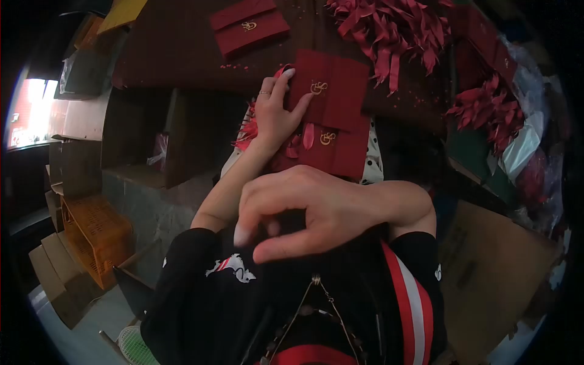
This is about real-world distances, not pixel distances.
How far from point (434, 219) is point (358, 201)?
232 mm

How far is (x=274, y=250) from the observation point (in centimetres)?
14.6

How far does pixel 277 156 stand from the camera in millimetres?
369

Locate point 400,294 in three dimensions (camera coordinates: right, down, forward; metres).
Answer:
(0.126, 0.129, 0.160)

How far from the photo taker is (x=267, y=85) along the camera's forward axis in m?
0.294

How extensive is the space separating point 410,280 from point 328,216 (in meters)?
0.148

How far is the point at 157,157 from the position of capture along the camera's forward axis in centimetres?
53.8

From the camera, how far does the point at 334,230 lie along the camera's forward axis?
0.145 metres

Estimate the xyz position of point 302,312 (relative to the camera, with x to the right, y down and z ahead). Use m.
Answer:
(0.011, 0.129, 0.154)

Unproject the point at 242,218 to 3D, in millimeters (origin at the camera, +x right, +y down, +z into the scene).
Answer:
(-41, 29, 151)

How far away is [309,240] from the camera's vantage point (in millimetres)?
145

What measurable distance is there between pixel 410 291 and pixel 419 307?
2.5 cm

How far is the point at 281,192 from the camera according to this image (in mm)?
142

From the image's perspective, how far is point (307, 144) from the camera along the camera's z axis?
1.170 ft

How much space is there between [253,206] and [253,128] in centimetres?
29.8

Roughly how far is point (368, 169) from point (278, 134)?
0.213 m

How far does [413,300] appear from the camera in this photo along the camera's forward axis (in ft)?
0.483

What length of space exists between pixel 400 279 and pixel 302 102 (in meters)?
0.316
